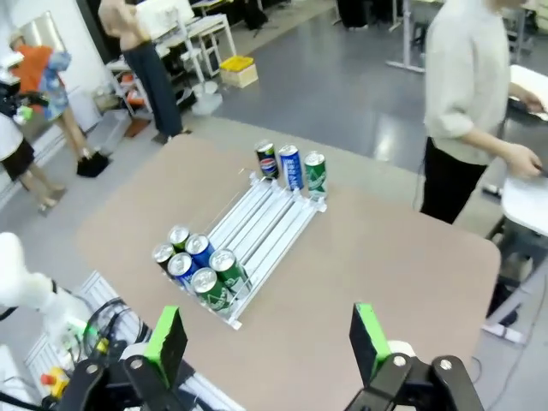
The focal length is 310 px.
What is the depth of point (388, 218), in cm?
73.3
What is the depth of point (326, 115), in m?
2.600
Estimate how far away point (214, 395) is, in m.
0.667
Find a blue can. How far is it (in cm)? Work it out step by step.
Position in the image: (199, 246)
Edges: (192, 257), (209, 242)
Span in the image = sqrt((209 - 192)**2 + (257 - 242)**2) = 23 px
True span ~ 4.5 cm
Depth = focal length * true span / span in the image = 310 * 4.5 / 23 = 60.7 cm
